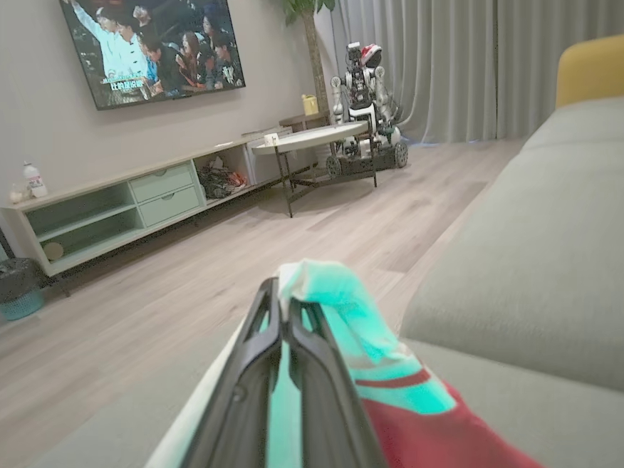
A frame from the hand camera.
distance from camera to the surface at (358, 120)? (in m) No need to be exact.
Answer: 2.4
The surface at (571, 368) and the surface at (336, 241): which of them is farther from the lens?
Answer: surface at (336, 241)
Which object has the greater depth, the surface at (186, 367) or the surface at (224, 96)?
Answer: surface at (224, 96)
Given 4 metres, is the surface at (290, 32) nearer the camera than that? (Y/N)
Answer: Y
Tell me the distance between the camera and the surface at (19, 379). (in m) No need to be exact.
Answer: 1.1
